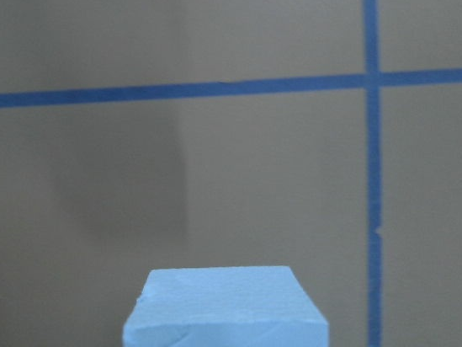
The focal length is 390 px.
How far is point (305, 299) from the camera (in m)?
0.138
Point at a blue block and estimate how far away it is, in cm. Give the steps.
Pixel: (280, 321)
Edges: (135, 306), (315, 306)
Size in the image = 315 - 135 = 180 px
Physical size ≈ 6.1 cm
Distance from the camera = focal length × physical size / size in the image = 390 × 6.1 / 180 = 13.2 cm
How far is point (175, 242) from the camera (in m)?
0.273
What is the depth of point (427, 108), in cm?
26.4
